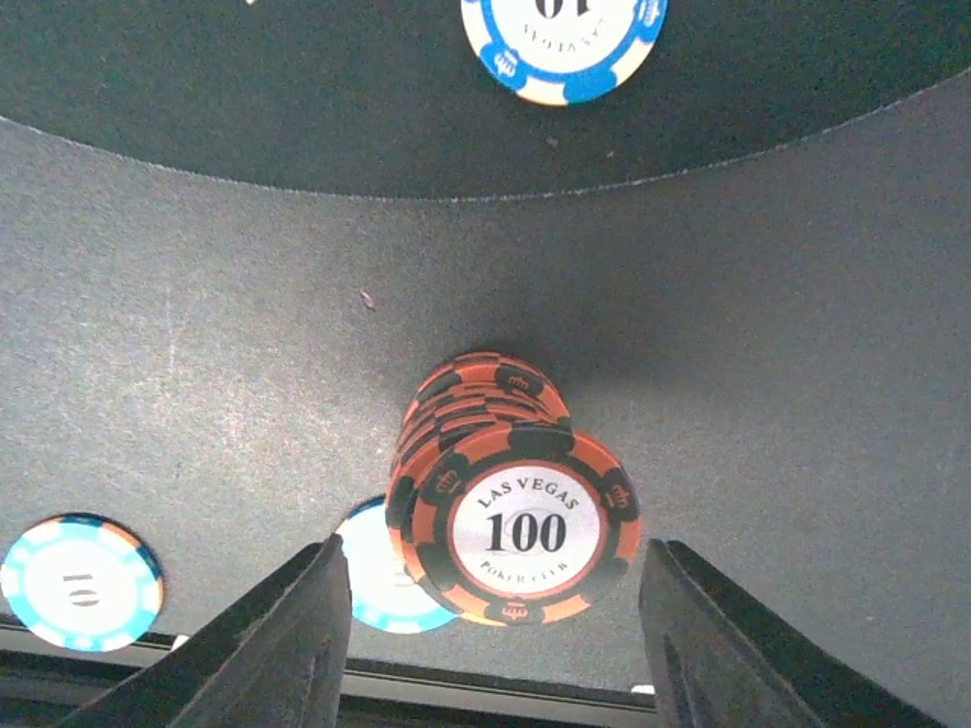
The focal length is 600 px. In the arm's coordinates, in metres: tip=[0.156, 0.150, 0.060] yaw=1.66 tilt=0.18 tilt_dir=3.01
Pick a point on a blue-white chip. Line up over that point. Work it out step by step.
Blue-white chip: at (565, 46)
Where the gripper would land: (494, 549)
Error right in the picture ≈ 0.016 m
Error up in the picture ≈ 0.086 m
Picture right, in the arm's axes = (cos(yaw), sin(yaw)) = (cos(1.66), sin(1.66)) = (-0.089, 0.996)
Picture up, in the arm's axes = (-sin(yaw), cos(yaw)) = (-0.996, -0.089)
Move = error right × picture right + error up × picture up = 0.016 × (-0.089, 0.996) + 0.086 × (-0.996, -0.089) = (-0.087, 0.008) m
Target = tip + move = (0.156, 0.150) + (-0.087, 0.008) = (0.069, 0.158) m
Distance to move = √((-0.087)² + 0.008²) = 0.087 m
Lined up before the move (within 0.02 m)? 0.087 ≥ 0.02, so no
